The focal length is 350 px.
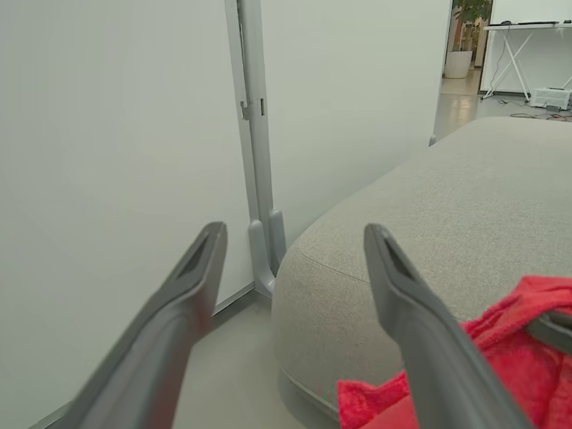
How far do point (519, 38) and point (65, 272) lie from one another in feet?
13.65

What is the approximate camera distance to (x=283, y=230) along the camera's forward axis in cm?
86.0

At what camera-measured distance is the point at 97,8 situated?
0.45 m

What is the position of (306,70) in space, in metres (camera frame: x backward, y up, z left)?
(-0.783, 0.330, -0.048)

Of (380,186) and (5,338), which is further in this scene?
(380,186)

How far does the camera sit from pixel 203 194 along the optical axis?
2.184 ft

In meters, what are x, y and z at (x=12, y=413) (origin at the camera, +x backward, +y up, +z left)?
(-0.501, -0.305, 0.417)

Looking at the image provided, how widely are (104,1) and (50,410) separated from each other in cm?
63.5

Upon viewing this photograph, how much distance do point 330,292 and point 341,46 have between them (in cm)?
66.4

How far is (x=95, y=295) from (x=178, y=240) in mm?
167

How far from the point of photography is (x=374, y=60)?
0.97 meters

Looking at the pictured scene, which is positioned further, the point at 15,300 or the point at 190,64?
the point at 190,64

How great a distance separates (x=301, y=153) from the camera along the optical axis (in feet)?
2.79

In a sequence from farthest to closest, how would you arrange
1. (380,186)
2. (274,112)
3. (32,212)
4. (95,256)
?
(274,112) → (380,186) → (95,256) → (32,212)

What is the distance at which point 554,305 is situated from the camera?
4.58 inches

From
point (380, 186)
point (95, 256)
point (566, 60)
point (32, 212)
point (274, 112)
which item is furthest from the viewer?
point (566, 60)

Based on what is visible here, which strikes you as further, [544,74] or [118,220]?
[544,74]

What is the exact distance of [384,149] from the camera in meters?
1.16

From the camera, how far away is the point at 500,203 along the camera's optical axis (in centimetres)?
51.1

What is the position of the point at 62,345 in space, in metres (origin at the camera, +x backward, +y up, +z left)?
(-0.532, -0.207, 0.354)

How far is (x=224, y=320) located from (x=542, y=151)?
816mm

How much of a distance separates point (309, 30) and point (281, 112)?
0.627ft

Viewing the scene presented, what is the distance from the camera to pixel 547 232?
1.421 feet
